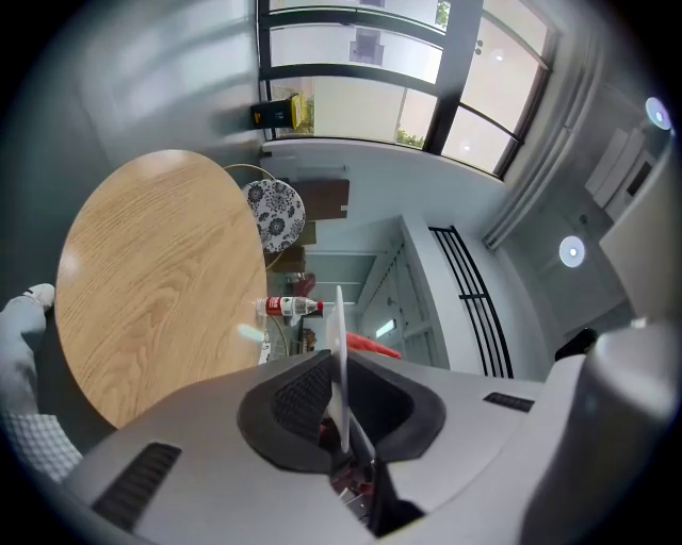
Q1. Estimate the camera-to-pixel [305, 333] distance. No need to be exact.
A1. 5.5 m

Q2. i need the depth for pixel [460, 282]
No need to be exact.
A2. 2.2 m

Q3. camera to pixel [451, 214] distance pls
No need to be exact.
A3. 2.7 m

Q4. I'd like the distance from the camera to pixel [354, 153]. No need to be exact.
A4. 1.9 m

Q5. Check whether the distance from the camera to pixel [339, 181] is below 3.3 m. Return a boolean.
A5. True

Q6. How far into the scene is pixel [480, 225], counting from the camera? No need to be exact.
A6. 2.8 m

